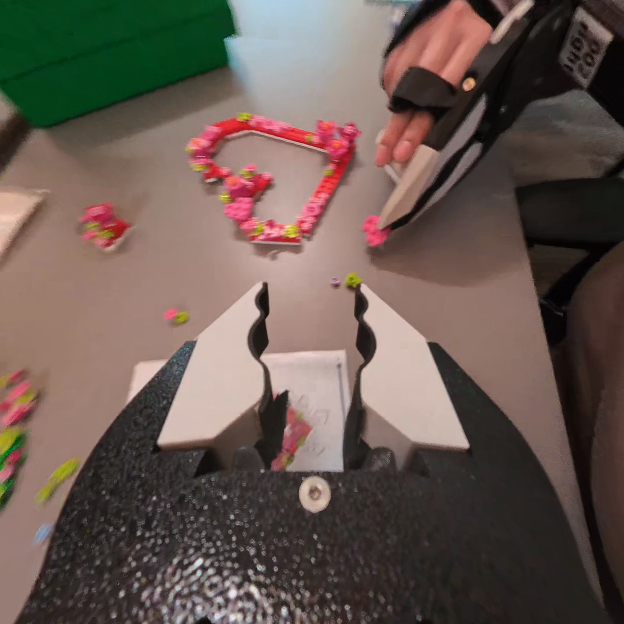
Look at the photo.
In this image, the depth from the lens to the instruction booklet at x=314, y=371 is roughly 20.5 cm.
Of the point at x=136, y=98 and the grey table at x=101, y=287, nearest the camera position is the grey table at x=101, y=287.
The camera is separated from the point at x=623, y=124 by 16.6 cm.
